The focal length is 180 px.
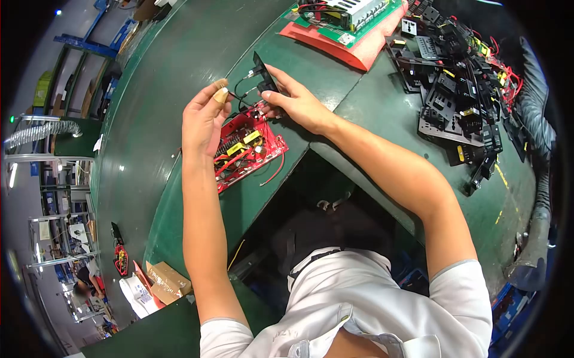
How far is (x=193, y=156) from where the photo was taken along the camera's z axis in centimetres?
25.0

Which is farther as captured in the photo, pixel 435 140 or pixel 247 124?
pixel 247 124

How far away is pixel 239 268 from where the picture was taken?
0.614m

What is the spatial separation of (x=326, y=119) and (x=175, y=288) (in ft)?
1.925

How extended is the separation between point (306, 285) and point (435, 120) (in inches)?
17.30

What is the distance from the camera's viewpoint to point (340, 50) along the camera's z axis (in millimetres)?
305

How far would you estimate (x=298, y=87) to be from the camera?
27.3 cm

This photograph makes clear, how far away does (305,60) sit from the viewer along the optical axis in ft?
1.085

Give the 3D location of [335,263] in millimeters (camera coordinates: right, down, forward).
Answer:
(119, 186, 378)

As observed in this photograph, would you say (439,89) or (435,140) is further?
(435,140)

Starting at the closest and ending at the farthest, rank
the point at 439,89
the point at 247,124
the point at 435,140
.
the point at 439,89 < the point at 435,140 < the point at 247,124

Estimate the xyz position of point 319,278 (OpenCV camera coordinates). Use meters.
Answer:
(0.081, 0.217, 0.369)

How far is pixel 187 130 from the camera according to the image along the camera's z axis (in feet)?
0.806

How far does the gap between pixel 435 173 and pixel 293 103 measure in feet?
0.799

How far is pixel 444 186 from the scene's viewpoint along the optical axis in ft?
0.625

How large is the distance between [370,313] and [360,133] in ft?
0.876

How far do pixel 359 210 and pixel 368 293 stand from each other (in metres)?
0.297

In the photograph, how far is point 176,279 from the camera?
43.9 centimetres

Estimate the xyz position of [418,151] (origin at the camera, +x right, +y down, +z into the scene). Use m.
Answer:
(0.252, -0.057, 0.270)

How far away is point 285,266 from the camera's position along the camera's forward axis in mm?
487

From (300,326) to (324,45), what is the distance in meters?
0.527

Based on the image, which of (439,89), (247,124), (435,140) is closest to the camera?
(439,89)
